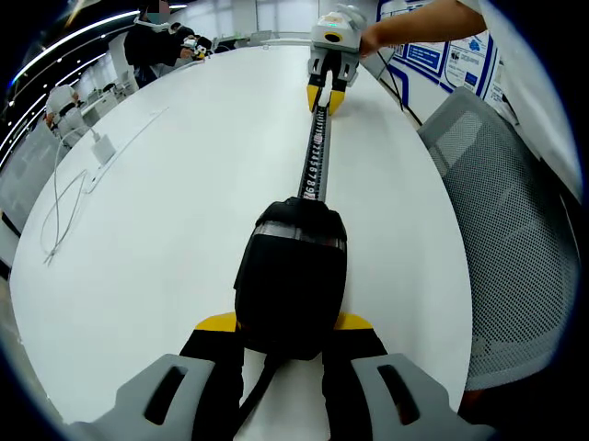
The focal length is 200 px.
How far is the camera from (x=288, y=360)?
0.115 meters

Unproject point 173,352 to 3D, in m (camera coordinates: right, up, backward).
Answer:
(-0.094, -0.104, -0.111)

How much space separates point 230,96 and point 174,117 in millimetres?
135

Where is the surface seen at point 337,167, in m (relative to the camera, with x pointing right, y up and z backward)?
(0.056, 0.067, -0.221)

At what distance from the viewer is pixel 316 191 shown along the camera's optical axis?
19.1 cm

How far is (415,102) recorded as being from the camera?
2010 millimetres

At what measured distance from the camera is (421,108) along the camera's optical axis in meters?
1.910

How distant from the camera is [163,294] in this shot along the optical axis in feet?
0.451

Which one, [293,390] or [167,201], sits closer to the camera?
[293,390]

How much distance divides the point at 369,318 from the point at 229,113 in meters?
0.370

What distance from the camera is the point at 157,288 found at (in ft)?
0.459

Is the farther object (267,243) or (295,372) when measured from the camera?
(295,372)

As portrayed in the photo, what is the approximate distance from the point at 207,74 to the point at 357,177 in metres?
0.716

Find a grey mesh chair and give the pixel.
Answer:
(502, 220)

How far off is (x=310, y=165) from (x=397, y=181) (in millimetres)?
111

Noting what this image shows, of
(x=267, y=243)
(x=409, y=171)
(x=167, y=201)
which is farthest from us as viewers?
(x=409, y=171)

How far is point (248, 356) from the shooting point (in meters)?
0.116

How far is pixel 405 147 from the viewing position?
0.845 feet
